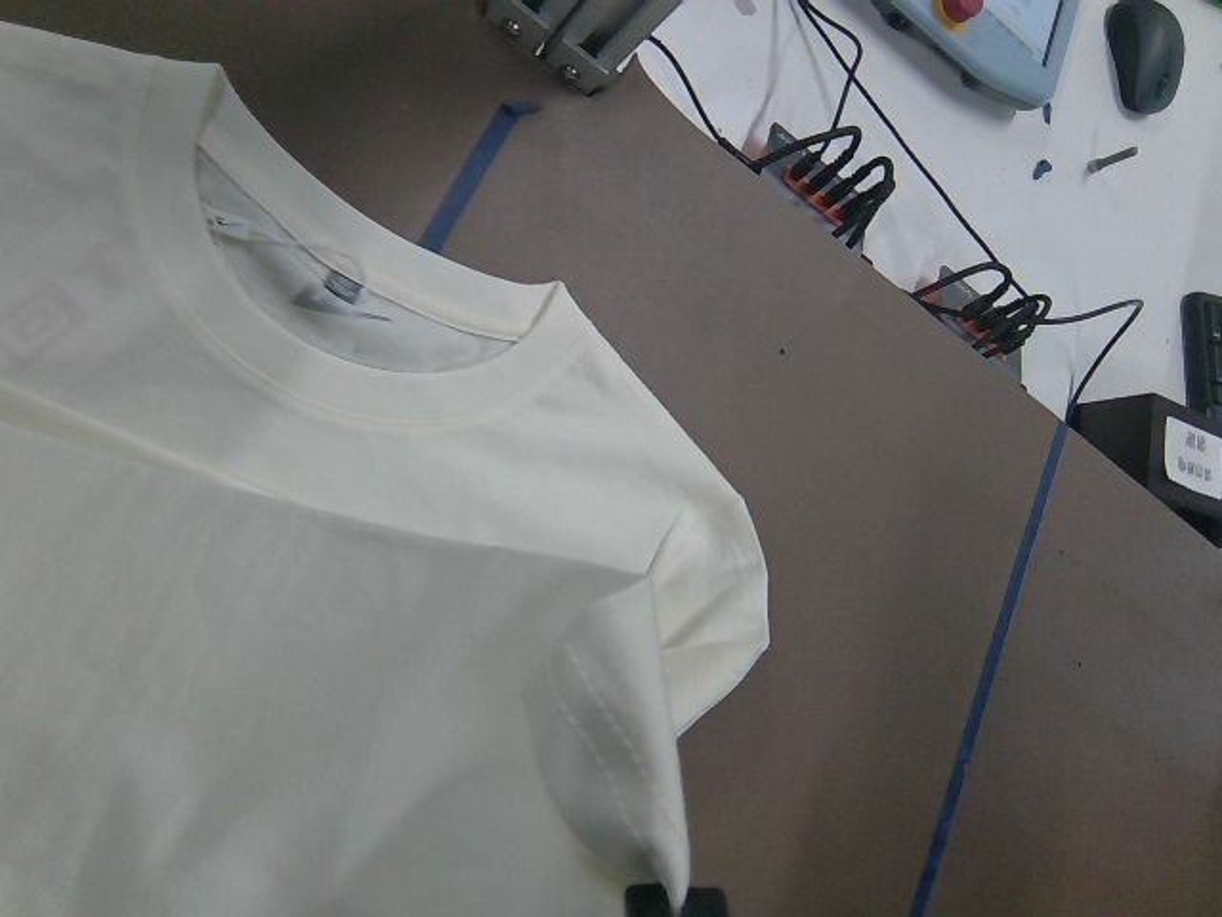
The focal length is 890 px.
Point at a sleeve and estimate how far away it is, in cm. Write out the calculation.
Position in the image: (707, 572)
Edge pixels: (697, 509), (726, 692)
Span in pixels = sqrt((726 - 697)**2 + (692 - 509)**2) = 185 px
True span ~ 8.9 cm
Distance = focal length * true span / span in pixels = 890 * 8.9 / 185 = 42.8 cm
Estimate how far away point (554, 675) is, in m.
0.20
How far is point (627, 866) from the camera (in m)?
0.18
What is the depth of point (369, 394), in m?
0.37
